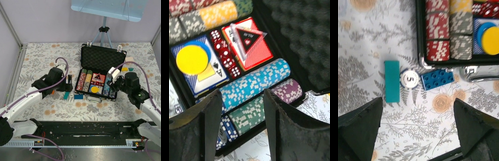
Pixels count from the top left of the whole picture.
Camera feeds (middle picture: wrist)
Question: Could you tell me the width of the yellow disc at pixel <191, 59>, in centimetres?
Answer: 5 centimetres

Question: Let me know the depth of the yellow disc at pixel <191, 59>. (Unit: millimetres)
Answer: 265 millimetres

